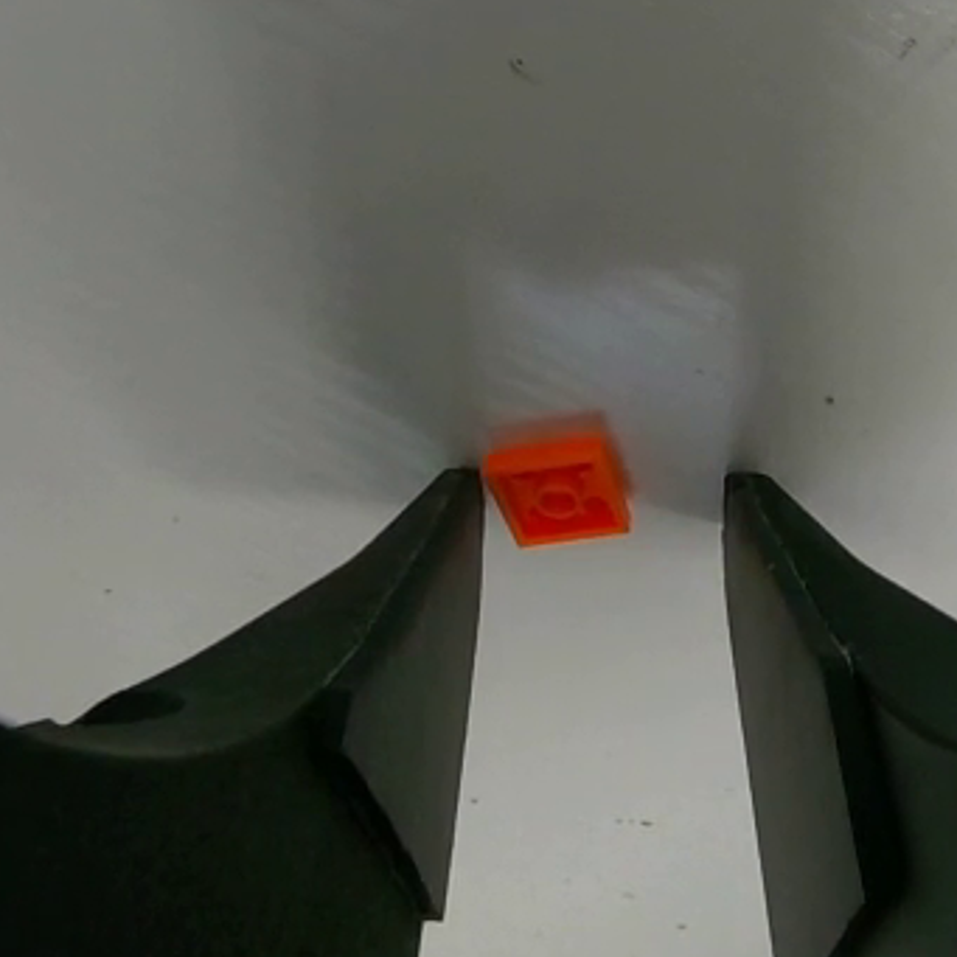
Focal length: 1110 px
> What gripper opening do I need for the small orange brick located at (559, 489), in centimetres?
Roughly 1.8 cm
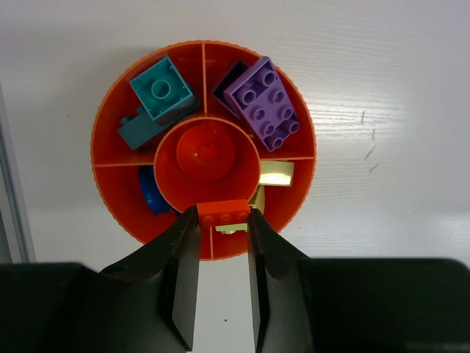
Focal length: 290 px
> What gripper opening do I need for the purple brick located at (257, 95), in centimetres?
Roughly 3.0 cm
